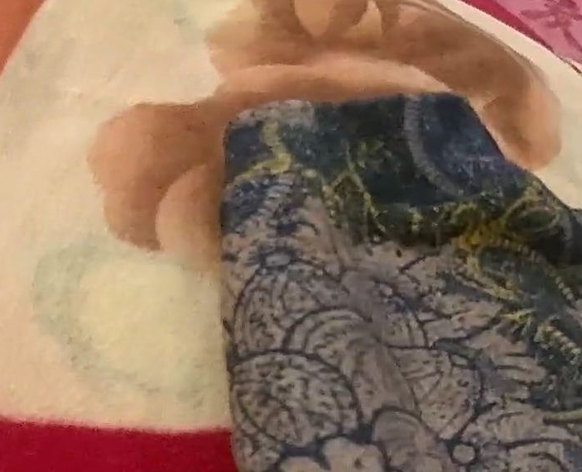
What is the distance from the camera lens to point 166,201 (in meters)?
0.157

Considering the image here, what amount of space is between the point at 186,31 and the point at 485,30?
0.161 meters

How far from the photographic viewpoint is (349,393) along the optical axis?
0.102 m

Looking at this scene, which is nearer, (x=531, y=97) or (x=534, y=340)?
(x=534, y=340)

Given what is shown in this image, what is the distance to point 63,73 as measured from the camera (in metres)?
0.170

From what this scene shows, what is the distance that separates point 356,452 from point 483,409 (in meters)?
0.051

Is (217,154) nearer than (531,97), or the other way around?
(217,154)

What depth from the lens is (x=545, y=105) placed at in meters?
0.232

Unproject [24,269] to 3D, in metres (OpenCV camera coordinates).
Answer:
(-0.074, 0.005, 0.127)

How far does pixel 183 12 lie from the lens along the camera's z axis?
196mm

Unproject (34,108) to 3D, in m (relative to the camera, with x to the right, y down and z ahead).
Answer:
(-0.089, -0.049, 0.158)

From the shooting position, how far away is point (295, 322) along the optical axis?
11.4 centimetres

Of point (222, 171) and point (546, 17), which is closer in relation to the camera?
point (222, 171)

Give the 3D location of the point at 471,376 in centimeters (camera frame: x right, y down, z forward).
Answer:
(5.1, 3.9, 13.2)

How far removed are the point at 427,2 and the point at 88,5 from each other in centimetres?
15.9

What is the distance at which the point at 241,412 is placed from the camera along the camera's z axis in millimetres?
104

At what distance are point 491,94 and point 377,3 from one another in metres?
0.067

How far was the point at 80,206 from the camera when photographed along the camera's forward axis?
0.475ft

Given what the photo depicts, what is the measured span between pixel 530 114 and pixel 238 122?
0.145 meters

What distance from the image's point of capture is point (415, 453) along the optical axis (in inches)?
3.83

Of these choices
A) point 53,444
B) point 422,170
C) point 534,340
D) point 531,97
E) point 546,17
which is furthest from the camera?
point 546,17

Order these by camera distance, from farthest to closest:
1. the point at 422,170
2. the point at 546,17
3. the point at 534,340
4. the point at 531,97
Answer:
the point at 546,17, the point at 531,97, the point at 422,170, the point at 534,340

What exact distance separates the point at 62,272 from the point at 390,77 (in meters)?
0.146
